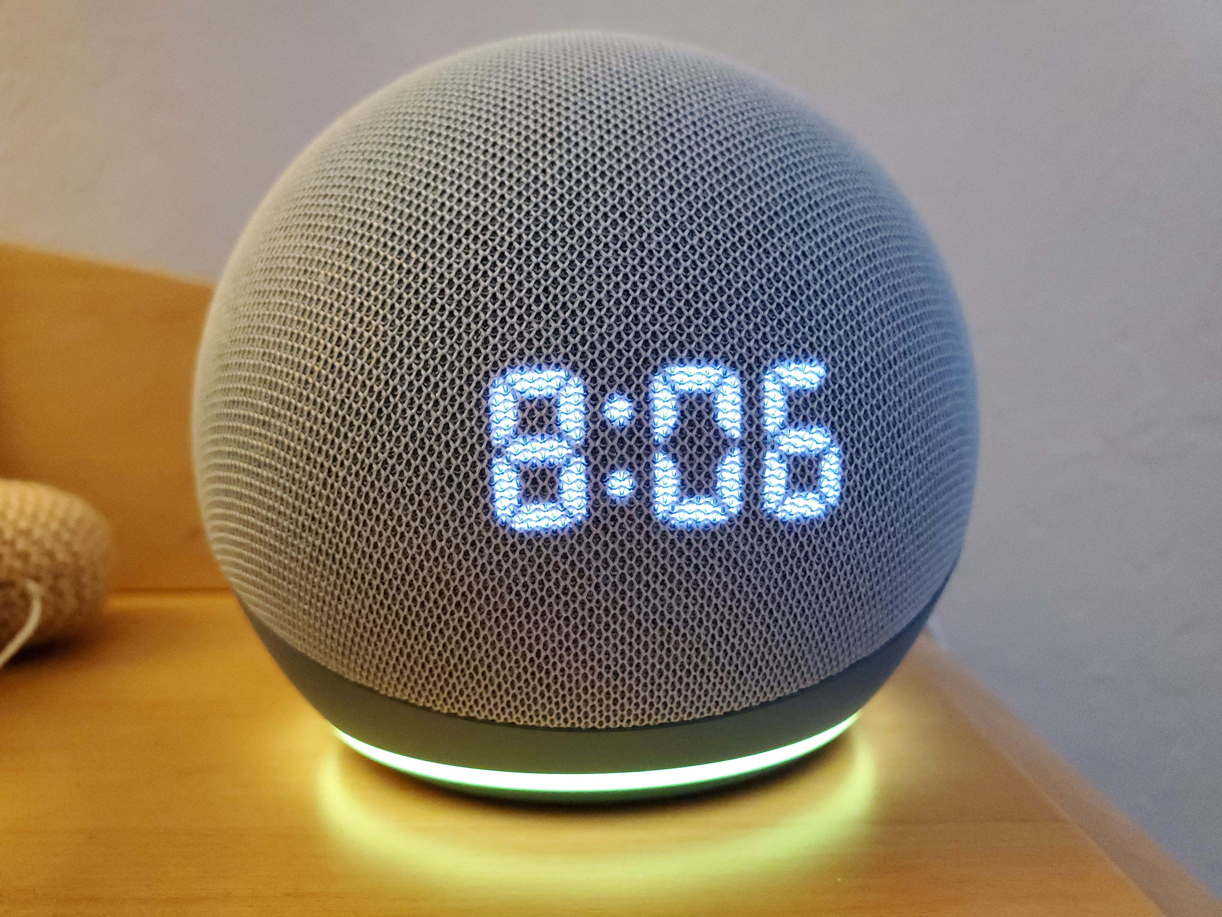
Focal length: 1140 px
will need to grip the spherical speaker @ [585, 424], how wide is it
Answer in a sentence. The physical width of the spherical speaker @ [585, 424] comes out to 3.8 inches.
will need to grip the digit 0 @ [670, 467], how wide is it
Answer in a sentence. The physical width of the digit 0 @ [670, 467] comes out to 0.4 inches.
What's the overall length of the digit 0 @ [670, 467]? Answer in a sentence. Based on the photo, the length of the digit 0 @ [670, 467] is estimated at 0.8 inches.
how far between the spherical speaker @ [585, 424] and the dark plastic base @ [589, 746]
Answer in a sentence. The spherical speaker @ [585, 424] and the dark plastic base @ [589, 746] are 1.7 inches apart.
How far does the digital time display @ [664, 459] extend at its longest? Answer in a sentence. Tip to tip, the digital time display @ [664, 459] measures about 1.6 inches.
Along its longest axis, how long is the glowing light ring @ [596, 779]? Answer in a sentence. Tip to tip, the glowing light ring @ [596, 779] measures about 2.7 inches.
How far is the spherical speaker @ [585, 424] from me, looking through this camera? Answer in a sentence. From the look of it, the spherical speaker @ [585, 424] is 5.3 inches from the camera.
